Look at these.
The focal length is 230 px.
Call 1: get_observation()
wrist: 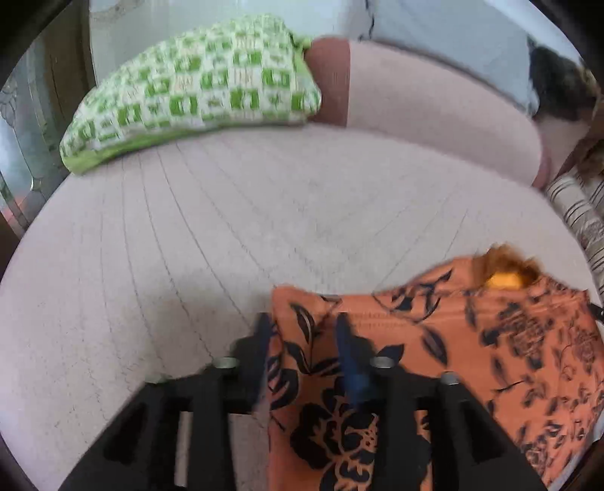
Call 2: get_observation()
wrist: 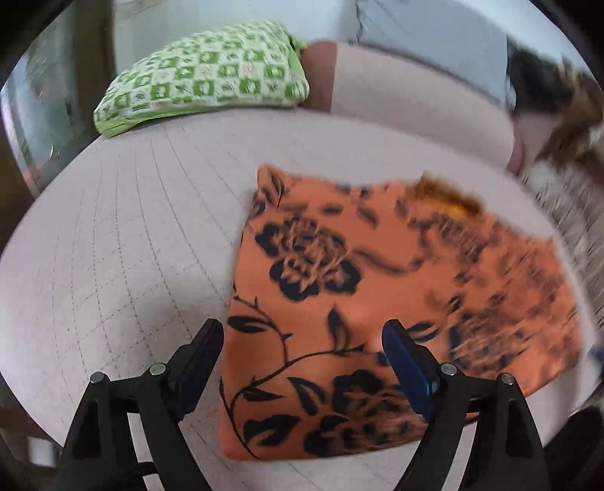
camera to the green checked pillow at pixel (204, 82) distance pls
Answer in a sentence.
Measured from the camera, the green checked pillow at pixel (204, 82) is 13.5 inches away.
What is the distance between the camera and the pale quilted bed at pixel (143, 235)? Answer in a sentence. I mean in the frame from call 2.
The camera depth at the pale quilted bed at pixel (143, 235) is 7.0 inches.
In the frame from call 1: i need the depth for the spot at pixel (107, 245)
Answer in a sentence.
The picture puts the spot at pixel (107, 245) at a depth of 6.9 inches.
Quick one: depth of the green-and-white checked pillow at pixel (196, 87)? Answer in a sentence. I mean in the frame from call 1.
The green-and-white checked pillow at pixel (196, 87) lies at roughly 10.0 inches from the camera.
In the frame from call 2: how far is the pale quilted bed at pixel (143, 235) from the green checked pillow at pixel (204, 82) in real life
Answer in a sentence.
Taking depth into account, the green checked pillow at pixel (204, 82) and the pale quilted bed at pixel (143, 235) are 14.7 inches apart.
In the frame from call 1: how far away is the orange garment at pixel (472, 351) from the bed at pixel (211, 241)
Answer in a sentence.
A string stretched from the bed at pixel (211, 241) to the orange garment at pixel (472, 351) would measure 8.5 inches.
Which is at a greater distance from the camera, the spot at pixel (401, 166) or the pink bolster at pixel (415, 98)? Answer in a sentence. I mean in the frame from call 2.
Between the spot at pixel (401, 166) and the pink bolster at pixel (415, 98), the object deeper in the scene is the pink bolster at pixel (415, 98).
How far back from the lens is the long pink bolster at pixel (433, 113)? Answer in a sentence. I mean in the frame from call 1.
Relative to the camera, the long pink bolster at pixel (433, 113) sits at a depth of 14.1 inches.
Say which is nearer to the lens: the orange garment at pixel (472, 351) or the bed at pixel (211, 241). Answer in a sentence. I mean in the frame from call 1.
Of the orange garment at pixel (472, 351) and the bed at pixel (211, 241), the camera is closer to the orange garment.
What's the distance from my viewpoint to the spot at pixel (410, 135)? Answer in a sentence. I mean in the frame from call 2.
The range from the camera to the spot at pixel (410, 135) is 19.7 inches.
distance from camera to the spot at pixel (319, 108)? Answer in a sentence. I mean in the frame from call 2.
The spot at pixel (319, 108) sits 19.6 inches from the camera.
